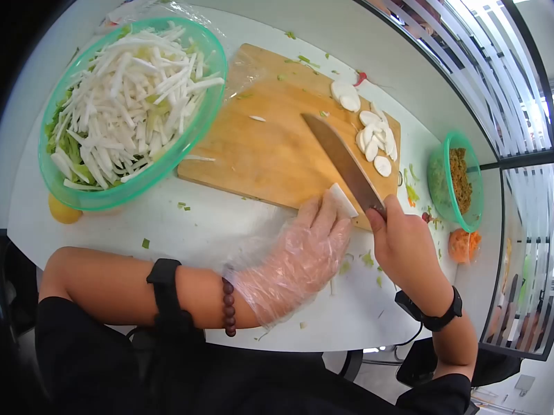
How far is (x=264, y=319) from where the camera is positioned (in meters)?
0.171

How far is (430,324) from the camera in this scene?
0.646 ft

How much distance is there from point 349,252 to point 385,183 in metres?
0.123

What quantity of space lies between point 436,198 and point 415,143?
0.129m

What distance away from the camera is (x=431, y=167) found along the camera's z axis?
0.350 m

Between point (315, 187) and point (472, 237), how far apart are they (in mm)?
411

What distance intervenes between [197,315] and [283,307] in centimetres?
7.9

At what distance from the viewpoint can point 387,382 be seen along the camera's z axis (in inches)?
46.23

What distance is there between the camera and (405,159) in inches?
13.88

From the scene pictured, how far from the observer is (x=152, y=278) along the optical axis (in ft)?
0.480

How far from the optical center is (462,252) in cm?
34.3

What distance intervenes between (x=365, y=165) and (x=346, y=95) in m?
0.118

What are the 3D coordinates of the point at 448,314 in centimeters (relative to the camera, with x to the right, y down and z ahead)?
(21.9, 14.0, 18.2)

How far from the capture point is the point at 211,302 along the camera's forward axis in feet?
0.532

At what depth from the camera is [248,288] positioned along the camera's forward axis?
170mm

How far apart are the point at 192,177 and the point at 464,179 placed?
1.864 ft

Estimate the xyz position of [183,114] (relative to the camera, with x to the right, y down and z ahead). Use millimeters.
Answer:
(-85, -82, 164)

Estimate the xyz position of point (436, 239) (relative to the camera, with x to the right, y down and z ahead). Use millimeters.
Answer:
(345, 66, 367)
